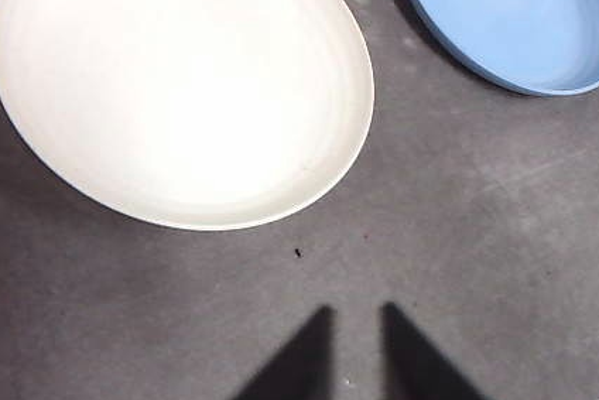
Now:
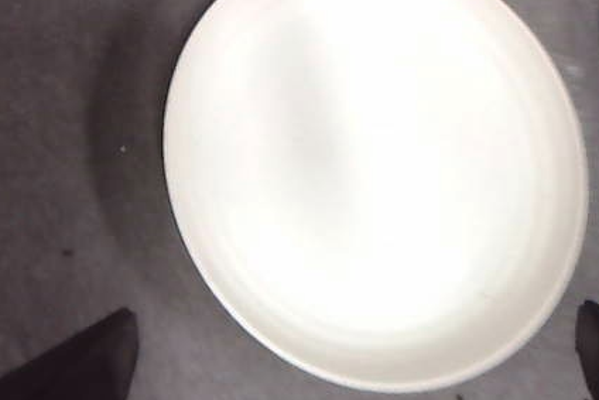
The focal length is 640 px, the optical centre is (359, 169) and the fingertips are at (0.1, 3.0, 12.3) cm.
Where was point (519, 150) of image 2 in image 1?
[320, 58]
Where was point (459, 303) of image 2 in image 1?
[283, 174]
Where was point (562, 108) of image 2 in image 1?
[351, 24]
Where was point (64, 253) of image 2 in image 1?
out of view
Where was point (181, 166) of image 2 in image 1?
[11, 86]
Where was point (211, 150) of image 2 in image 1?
[38, 72]
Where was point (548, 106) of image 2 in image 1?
[339, 24]
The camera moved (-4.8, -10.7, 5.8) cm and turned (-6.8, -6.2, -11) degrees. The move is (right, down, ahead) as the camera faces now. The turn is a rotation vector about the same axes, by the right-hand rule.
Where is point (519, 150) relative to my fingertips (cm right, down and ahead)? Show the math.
In image 1: (320, 58)
Lens distortion: small
Corrected for the turn = (320, 58) rotated by (6.8, 6.2, 11) degrees = (419, -21)
Shift in y = -21 - 150 = -171 px
Pixels from centre = -21 - 169 = -190 px
Depth = (focal length * move down - pixels from centre * move ahead) / shift = (640 * (-10.7) - (-190) * 5.8) / (-171) = (-6848 - (-1102)) / (-171) = -5746 / (-171) = 33.6 cm
Right of the camera = (x - centre x) * depth / focal length = (519 - 359) * 33.6 / 640 = 8.4 cm
Down from the camera = (y - centre y) * depth / focal length = (150 - 169) * 33.6 / 640 = -1.0 cm
Offset = (right, down, depth) - fingertips = (8.4, -1.0, 33.6) - (0.1, 3.0, 12.3) = (8.3, -4.0, 21.3) cm
Would the fingertips close on that exact spot? no
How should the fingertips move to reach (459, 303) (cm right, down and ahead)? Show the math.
In image 1: (283, 174)
Lens distortion: small
Corrected for the turn = (283, 174) rotated by (6.8, 6.2, 11) degrees = (360, 90)
Shift in y = 90 - 303 = -213 px
Pixels from centre = 90 - 169 = -79 px
Depth = (focal length * move down - pixels from centre * move ahead) / shift = (640 * (-10.7) - (-79) * 5.8) / (-213) = (-6848 - (-458.2)) / (-213) = -6389.8 / (-213) = 30.0 cm
Right of the camera = (x - centre x) * depth / focal length = (459 - 359) * 30.0 / 640 = 4.7 cm
Down from the camera = (y - centre y) * depth / focal length = (303 - 169) * 30.0 / 640 = 6.3 cm
Offset = (right, down, depth) - fingertips = (4.7, 6.3, 30.0) - (0.1, 3.0, 12.3) = (4.6, 3.3, 17.7) cm
Would the fingertips close on that exact spot? no
